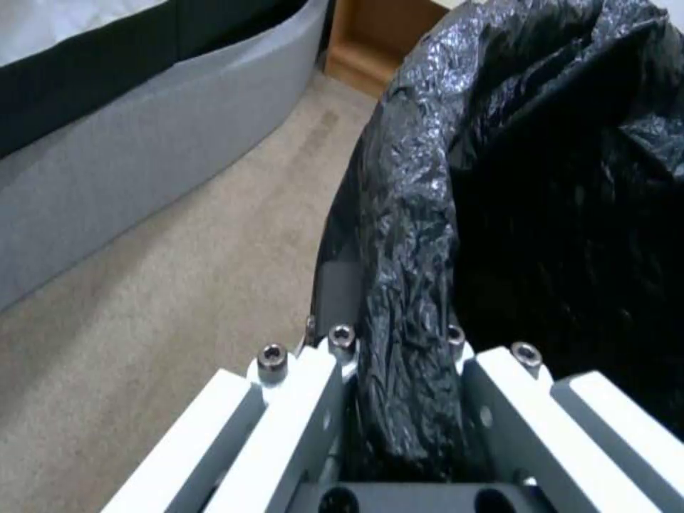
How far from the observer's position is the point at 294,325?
582 millimetres

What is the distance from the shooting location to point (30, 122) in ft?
1.277

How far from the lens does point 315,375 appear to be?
0.089m

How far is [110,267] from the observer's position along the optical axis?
0.547 metres

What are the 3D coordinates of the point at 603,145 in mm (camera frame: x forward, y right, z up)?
(184, 138, 44)

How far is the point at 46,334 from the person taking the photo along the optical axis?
46.3cm

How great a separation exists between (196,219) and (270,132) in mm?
310

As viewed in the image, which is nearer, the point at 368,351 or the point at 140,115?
the point at 368,351

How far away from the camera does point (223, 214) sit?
68.6cm

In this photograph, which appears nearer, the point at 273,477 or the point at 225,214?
the point at 273,477

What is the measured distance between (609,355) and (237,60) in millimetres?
694

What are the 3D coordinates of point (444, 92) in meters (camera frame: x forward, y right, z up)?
(0.127, 0.036, 0.045)

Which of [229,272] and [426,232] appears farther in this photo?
[229,272]

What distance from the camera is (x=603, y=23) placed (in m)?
0.154

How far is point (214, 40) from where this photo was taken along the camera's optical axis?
646mm

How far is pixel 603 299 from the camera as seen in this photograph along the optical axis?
8.25 inches

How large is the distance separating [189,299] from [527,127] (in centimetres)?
52.1

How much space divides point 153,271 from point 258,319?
7.19 inches

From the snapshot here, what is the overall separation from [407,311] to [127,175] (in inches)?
23.10

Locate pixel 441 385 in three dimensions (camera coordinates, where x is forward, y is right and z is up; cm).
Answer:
(8.8, 2.5, -2.4)

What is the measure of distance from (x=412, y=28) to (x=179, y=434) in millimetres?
1479

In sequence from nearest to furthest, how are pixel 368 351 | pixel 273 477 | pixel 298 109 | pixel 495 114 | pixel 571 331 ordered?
pixel 273 477
pixel 368 351
pixel 495 114
pixel 571 331
pixel 298 109

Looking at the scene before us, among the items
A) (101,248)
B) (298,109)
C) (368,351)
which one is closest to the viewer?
(368,351)
